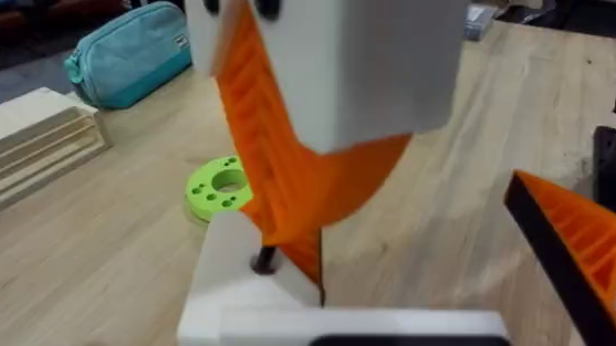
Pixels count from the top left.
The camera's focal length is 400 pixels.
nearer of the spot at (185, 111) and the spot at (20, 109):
spot at (20, 109)
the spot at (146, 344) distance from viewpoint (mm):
304
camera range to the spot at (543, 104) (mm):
575
